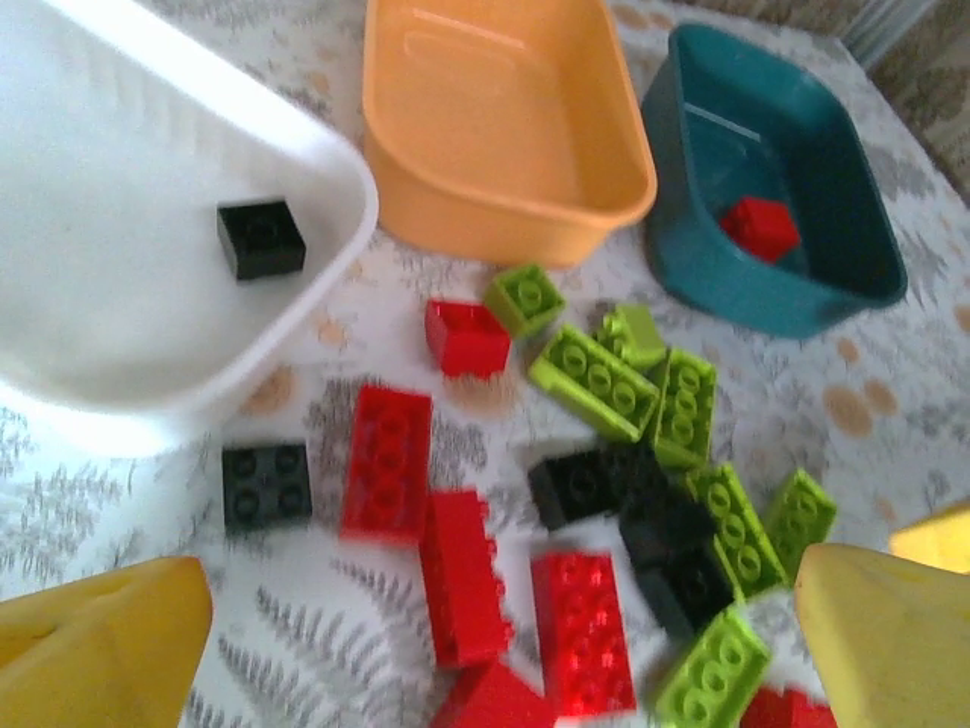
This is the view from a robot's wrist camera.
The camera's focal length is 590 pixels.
(1) A vertical partition drawn in the image halfway between the black square lego at 261,238 and the long lime-green plastic brick at 573,367 splits the picture in two. Which part holds the black square lego at 261,238: left or right?
Solution: Left
(2) If you pan a magnifier upward starting at the photo's bottom edge, which of the black square lego at 261,238 or the long lime-green plastic brick at 573,367 does it pass over first?
Solution: The long lime-green plastic brick
(3) In the camera's image, would moving the black square lego at 261,238 straight to the right head it toward the long lime-green plastic brick at 573,367?
Solution: Yes
(4) If the screen darkens row by row starting at the bottom, which of the black square lego at 261,238 or the long lime-green plastic brick at 573,367 goes dark first?
Solution: The long lime-green plastic brick
